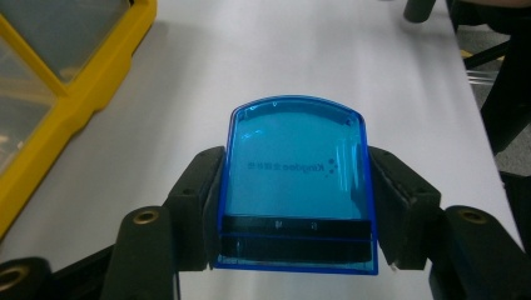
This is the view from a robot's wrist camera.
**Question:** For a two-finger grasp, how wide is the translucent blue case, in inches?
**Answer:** 1.7

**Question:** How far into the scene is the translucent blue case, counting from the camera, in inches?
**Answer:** 3.0

